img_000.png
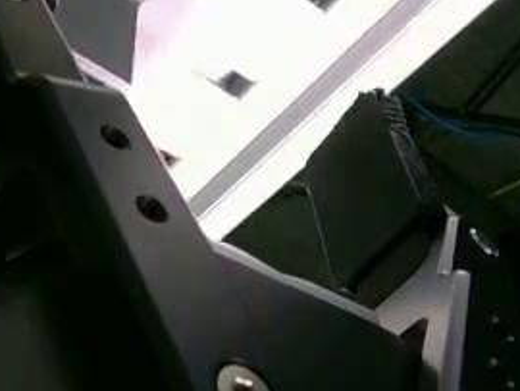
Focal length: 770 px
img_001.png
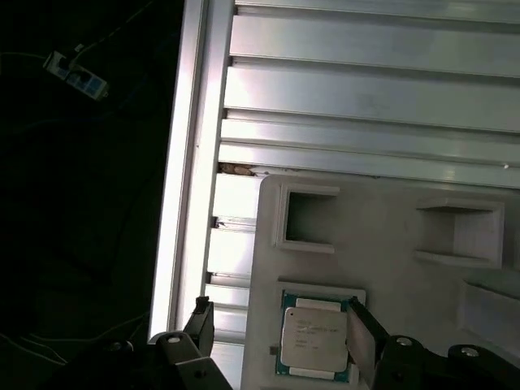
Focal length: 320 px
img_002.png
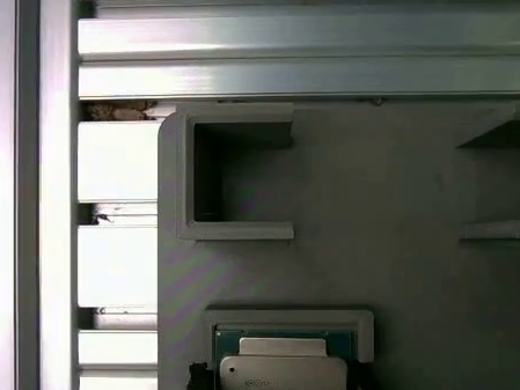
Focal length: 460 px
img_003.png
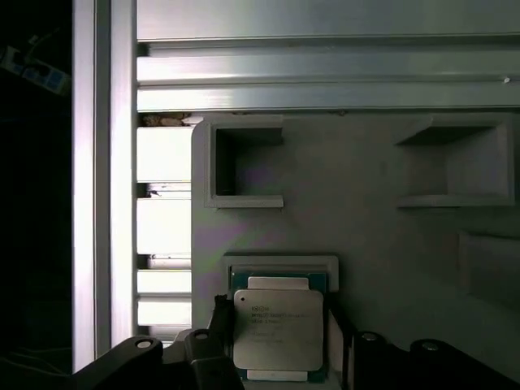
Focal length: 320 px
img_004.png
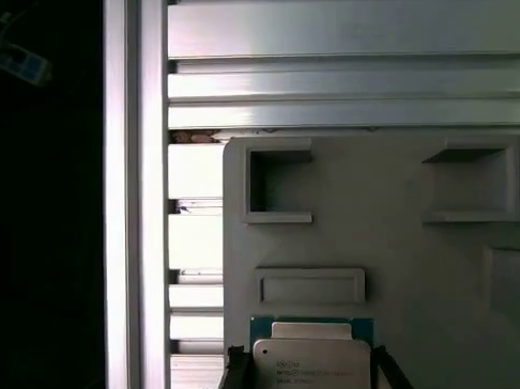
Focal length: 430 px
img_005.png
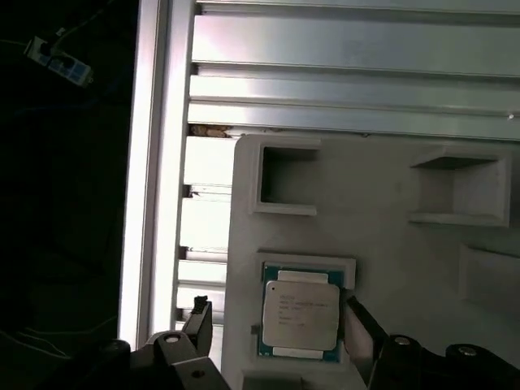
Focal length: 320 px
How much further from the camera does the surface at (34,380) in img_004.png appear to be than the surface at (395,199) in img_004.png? approximately 33.7 inches
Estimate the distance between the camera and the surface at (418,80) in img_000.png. approximately 48.1 inches
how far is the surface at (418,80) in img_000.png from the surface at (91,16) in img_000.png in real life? approximately 42.4 inches
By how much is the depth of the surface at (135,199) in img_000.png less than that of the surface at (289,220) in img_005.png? 4.4 inches
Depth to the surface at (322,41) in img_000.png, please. approximately 9.3 inches
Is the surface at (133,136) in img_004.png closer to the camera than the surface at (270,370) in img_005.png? no
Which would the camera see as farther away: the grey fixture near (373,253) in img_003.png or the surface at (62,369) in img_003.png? the surface at (62,369) in img_003.png
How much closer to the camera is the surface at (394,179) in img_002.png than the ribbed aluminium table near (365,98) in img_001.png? 2.5 inches
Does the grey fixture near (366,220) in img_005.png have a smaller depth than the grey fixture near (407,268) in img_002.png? no
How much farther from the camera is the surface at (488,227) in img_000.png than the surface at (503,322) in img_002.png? 52.2 inches
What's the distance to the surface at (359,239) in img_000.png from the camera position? approximately 5.5 inches
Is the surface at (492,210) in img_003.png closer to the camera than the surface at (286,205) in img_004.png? yes
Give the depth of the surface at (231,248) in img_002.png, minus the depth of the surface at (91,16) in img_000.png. -1.0 inches
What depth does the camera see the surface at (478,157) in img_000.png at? approximately 53.6 inches
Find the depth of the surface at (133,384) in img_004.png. approximately 9.4 inches
